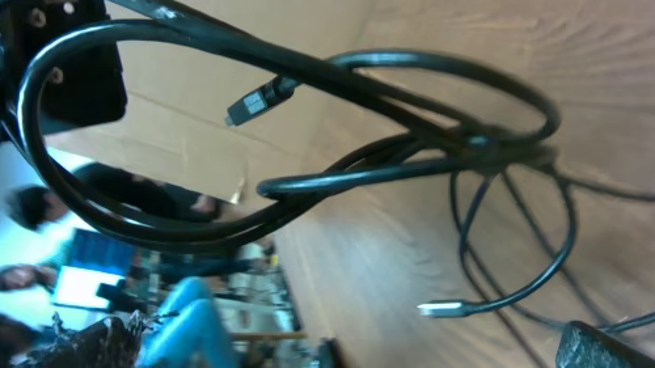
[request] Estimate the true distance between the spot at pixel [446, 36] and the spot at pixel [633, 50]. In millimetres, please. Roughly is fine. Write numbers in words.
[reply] Two hundred eighty-three millimetres.
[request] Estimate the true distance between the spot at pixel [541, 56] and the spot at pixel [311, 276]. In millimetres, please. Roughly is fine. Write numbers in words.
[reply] Five hundred four millimetres.
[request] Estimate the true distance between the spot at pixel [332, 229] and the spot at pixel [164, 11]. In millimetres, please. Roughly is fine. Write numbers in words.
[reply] Six hundred twenty-seven millimetres.
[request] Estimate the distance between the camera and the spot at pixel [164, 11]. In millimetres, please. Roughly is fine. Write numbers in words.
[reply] One hundred sixteen millimetres.
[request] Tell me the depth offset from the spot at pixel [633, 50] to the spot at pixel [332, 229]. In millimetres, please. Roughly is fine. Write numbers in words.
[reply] Three hundred ninety-four millimetres.
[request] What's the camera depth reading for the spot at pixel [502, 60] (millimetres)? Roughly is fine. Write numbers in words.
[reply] Four hundred seventy millimetres.
